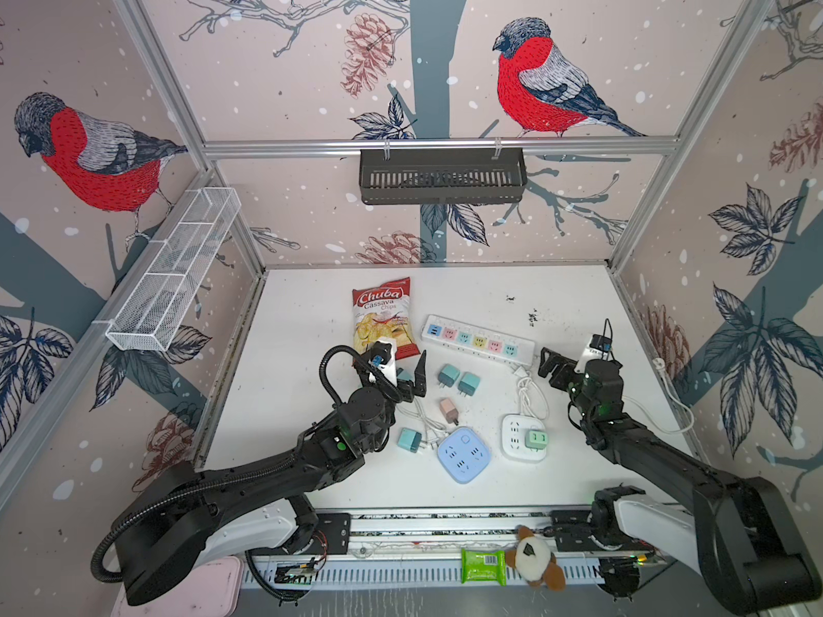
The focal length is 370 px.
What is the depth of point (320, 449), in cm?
59.0
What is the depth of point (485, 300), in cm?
114.0
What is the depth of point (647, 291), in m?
1.110
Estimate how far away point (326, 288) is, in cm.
117.6
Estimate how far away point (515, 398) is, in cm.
93.5
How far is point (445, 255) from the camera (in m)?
1.258
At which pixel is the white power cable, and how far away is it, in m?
(660, 362), 1.020 m
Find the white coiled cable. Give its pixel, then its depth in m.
(433, 430), 0.858 m
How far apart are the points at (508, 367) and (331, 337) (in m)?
0.497
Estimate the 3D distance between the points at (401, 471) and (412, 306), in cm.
46.7
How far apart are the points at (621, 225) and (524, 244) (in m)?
0.294
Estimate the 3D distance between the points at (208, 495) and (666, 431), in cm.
94.0
